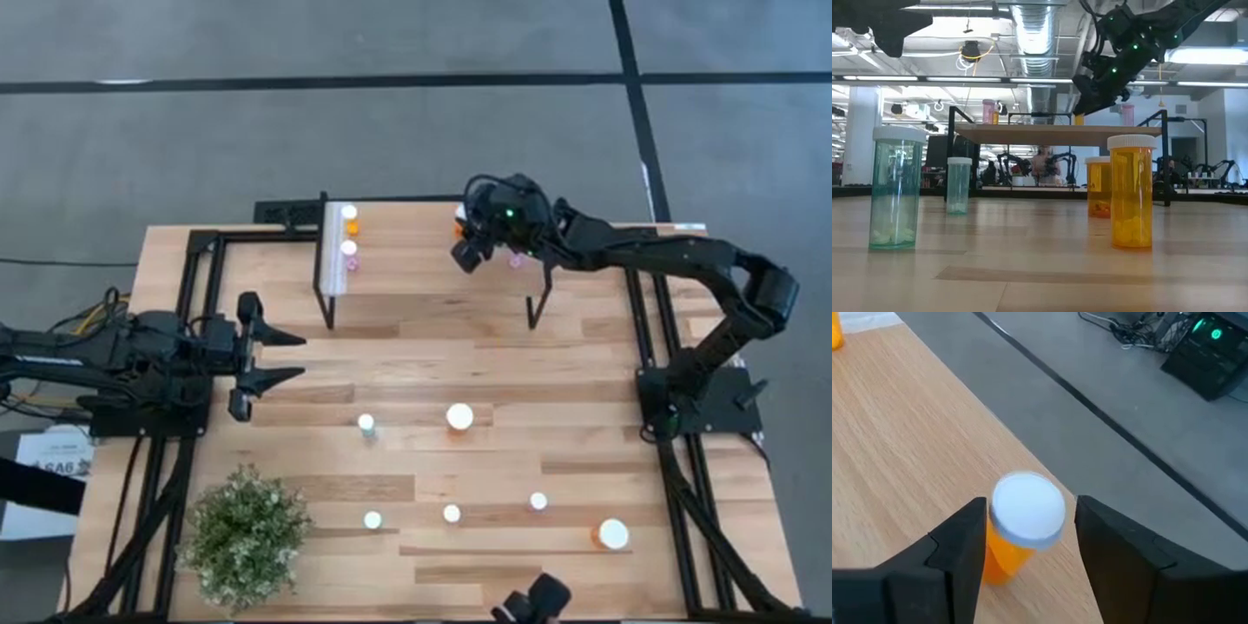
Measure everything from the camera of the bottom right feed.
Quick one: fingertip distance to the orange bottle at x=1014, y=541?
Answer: 1.5 cm
